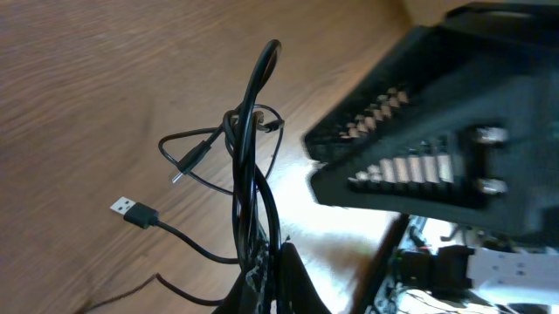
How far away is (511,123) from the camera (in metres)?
0.082

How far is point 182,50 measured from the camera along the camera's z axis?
35.9 centimetres

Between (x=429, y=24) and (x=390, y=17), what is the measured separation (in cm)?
11.7

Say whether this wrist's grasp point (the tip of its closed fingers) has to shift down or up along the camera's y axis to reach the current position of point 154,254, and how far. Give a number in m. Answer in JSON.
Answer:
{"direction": "down", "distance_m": 0.072}

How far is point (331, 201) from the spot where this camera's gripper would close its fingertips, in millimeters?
35

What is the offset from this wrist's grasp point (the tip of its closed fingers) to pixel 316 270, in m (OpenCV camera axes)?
(0.058, 0.144, 0.347)

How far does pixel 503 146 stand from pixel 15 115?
1.160ft

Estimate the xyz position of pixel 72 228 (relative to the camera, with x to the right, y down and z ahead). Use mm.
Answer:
(-198, 68, 268)

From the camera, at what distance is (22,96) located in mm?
259

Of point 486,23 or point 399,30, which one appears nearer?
point 486,23

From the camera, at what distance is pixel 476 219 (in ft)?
0.338

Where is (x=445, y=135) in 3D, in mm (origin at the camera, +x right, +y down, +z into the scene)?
(57, -8, 98)

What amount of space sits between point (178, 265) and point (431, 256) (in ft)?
1.327

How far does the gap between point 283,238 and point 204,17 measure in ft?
1.082

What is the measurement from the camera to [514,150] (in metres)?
0.087

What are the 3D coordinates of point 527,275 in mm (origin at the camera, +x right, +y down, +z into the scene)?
(307, 146, 347)

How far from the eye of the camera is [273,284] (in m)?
0.070

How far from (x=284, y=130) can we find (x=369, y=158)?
34.2cm

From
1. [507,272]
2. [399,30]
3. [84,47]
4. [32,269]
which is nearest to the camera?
[32,269]

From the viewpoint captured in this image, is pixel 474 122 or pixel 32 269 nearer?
pixel 474 122

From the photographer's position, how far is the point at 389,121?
0.099 meters

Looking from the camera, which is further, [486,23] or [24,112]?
[24,112]

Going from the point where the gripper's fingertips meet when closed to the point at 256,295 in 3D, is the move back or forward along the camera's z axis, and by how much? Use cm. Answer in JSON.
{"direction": "back", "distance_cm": 3.3}

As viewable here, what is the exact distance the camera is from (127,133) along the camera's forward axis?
0.308m

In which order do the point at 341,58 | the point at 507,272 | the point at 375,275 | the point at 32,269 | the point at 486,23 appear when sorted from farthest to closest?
1. the point at 341,58
2. the point at 375,275
3. the point at 507,272
4. the point at 32,269
5. the point at 486,23

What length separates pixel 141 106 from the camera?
1.049 feet

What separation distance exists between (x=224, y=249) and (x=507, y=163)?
0.323 meters
